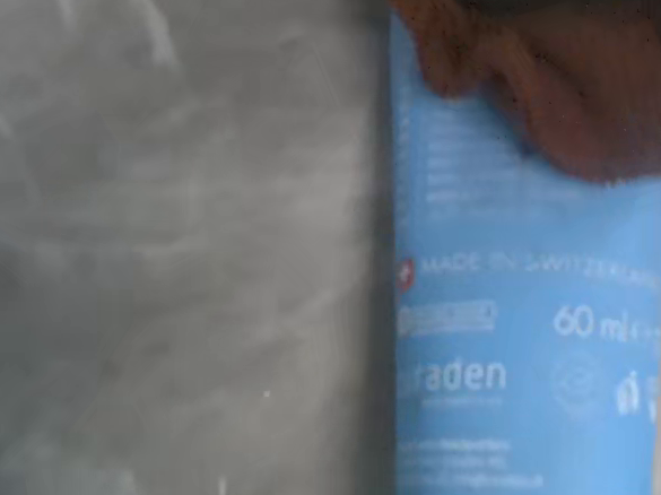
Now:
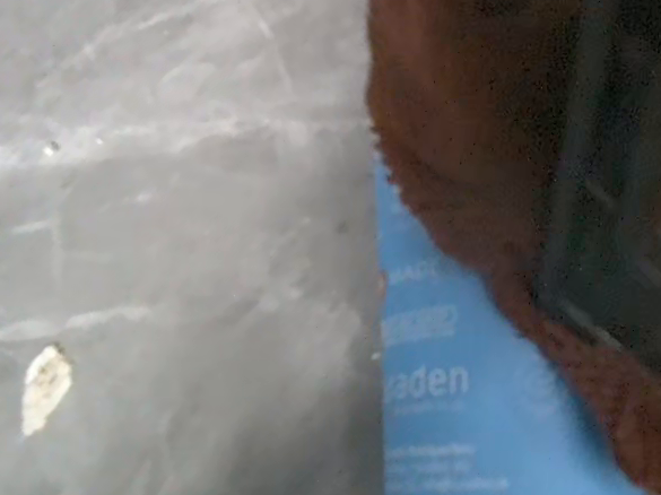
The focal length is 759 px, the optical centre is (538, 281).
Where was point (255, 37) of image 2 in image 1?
out of view
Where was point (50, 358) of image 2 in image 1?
out of view
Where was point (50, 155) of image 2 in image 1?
out of view
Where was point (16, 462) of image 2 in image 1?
out of view
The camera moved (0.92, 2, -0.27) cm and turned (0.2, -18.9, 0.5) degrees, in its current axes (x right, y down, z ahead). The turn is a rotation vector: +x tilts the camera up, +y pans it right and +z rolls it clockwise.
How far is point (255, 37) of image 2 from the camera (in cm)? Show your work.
Match in image 1: out of view, so can't triangulate
Depth by eye ≈ 12.6 cm
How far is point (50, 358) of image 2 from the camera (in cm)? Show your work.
Match in image 1: out of view, so can't triangulate
Depth by eye ≈ 12.5 cm
